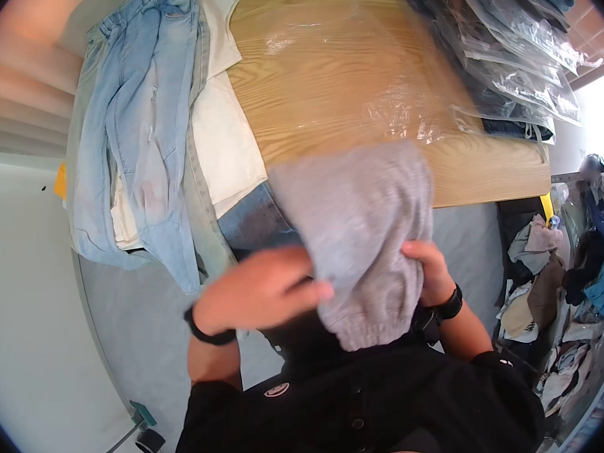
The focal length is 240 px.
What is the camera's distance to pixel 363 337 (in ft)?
0.772

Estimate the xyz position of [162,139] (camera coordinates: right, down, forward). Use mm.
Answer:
(-244, -149, 340)

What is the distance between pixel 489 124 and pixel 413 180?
25.1 cm

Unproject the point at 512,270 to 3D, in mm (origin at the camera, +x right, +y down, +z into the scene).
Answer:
(1098, 243, 854)

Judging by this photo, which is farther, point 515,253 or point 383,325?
point 515,253

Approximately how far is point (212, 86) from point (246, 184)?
0.191 m

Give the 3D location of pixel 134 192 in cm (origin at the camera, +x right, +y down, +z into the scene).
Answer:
(-28.3, -5.4, 32.5)

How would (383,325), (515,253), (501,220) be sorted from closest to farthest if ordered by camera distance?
(383,325), (515,253), (501,220)

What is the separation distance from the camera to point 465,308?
293mm

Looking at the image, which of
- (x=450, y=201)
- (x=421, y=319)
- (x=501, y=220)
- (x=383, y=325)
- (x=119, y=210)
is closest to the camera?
(x=383, y=325)

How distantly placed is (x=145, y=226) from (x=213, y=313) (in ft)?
0.705

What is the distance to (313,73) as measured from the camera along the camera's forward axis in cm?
33.7

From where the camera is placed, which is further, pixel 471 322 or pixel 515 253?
pixel 515 253

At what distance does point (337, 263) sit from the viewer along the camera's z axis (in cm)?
21.5

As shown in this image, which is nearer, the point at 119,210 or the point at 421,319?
the point at 421,319

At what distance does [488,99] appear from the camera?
0.883 ft

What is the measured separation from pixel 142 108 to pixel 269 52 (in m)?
0.261

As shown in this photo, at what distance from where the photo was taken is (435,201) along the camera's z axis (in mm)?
321

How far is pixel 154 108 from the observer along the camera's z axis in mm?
346

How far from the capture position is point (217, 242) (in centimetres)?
36.0

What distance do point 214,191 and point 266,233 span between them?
0.105 meters

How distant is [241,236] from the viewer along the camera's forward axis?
0.355 m

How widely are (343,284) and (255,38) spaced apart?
18.10 inches
